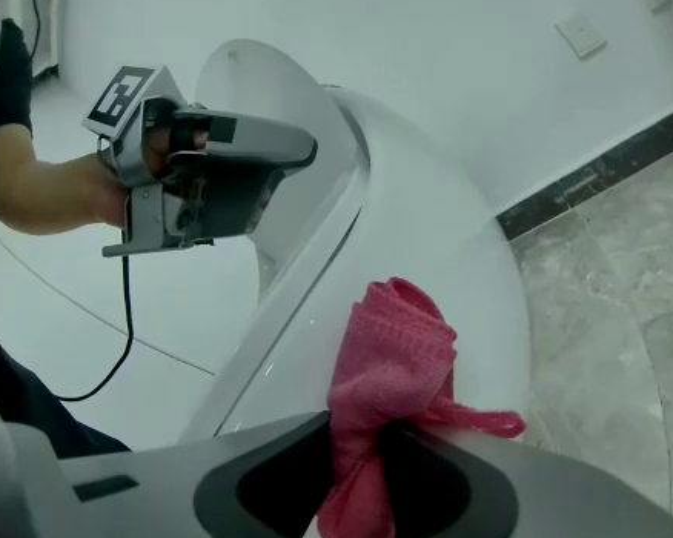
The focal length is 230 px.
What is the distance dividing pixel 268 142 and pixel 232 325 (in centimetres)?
79.0

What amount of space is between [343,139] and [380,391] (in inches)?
11.87

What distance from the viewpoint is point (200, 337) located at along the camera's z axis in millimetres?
758

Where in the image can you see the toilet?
(492, 300)

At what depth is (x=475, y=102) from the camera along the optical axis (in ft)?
1.425

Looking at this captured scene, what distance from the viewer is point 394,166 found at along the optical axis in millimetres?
213

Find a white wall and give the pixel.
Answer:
[406, 8]

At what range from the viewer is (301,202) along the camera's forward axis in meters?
0.402

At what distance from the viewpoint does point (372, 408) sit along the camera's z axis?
84 mm

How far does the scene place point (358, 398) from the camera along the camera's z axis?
88mm

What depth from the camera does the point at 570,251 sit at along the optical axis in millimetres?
380

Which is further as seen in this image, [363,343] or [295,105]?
[295,105]

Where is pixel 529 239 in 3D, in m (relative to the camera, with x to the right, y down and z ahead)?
(0.525, -0.101, 0.521)

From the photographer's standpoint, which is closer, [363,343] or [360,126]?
[363,343]

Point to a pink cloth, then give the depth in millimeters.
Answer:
[391, 363], 90 millimeters

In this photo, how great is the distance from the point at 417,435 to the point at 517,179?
2.199ft

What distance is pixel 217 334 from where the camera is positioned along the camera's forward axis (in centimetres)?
78.3

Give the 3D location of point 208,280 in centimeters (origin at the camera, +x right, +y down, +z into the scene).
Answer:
(-48.8, 3.3, 84.1)

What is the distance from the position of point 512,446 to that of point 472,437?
1.5 centimetres

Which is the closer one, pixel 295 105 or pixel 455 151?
pixel 295 105
